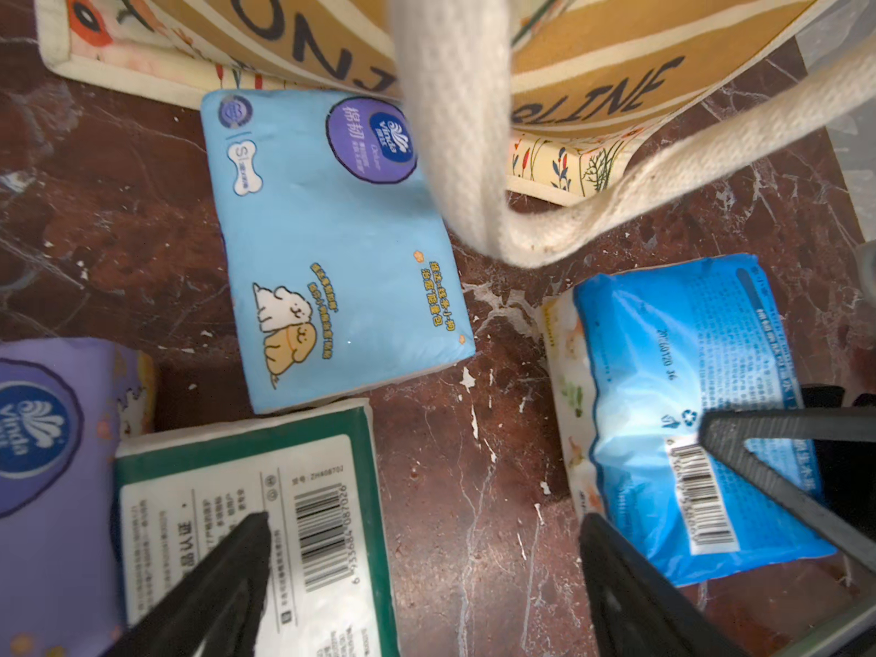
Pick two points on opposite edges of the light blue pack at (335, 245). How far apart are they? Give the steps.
Real size ≈ 12.9 cm
Endpoints: (302, 91), (366, 389)
Size in pixels = √((366 - 302)² + (389 - 91)²) = 305 px
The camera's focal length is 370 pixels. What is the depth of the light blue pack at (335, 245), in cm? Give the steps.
Distance = focal length · real size / size in pixels = 370 · 12.9 / 305 = 15.6 cm
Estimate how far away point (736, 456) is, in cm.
15.4
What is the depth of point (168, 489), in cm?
12.6
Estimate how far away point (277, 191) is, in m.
0.156
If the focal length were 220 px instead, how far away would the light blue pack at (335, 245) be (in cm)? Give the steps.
Distance = focal length · real size / size in pixels = 220 · 12.9 / 305 = 9.3 cm
